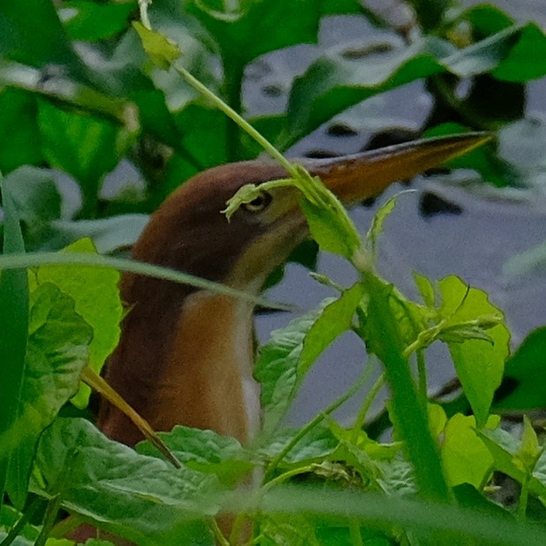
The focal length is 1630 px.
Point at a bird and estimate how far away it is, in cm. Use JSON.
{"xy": [240, 255], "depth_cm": 50.1}
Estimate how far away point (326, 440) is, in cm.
34.8
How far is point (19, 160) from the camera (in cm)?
64.9
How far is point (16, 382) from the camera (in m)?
0.327
